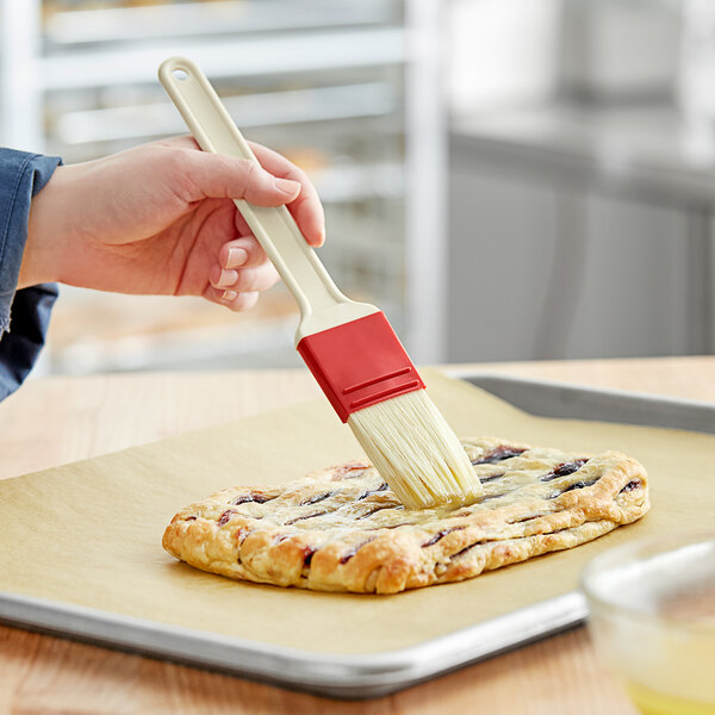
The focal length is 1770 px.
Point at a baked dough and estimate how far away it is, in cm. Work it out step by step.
Position in the image: (399, 538)
Endpoints: (167, 548), (646, 495)
Size in the image = √((646 − 167)² + (548 − 495)²) = 482 px
True size ≈ 19.1 cm
Distance = focal length × true size ÷ size in the image = 1770 × 19.1 ÷ 482 = 70.1 cm
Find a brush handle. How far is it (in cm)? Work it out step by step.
Position in the image: (259, 217)
Endpoints: (171, 57), (335, 324)
Size in the image = √((335 − 171)² + (324 − 57)²) = 313 px
True size ≈ 14.1 cm
Distance = focal length × true size ÷ size in the image = 1770 × 14.1 ÷ 313 = 79.7 cm
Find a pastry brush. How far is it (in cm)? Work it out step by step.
Position in the image: (341, 333)
Endpoints: (166, 61), (448, 501)
Size in the image = √((448 − 166)² + (501 − 61)²) = 523 px
True size ≈ 21.8 cm
Distance = focal length × true size ÷ size in the image = 1770 × 21.8 ÷ 523 = 73.8 cm
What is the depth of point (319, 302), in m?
0.763
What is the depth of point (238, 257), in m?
0.863
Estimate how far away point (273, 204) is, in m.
0.795
